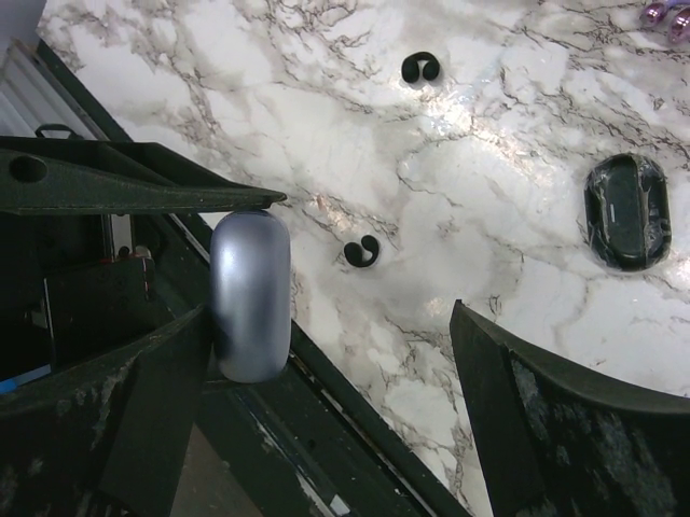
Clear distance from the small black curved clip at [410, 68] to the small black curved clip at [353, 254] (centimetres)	11.3
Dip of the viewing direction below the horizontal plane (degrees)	63
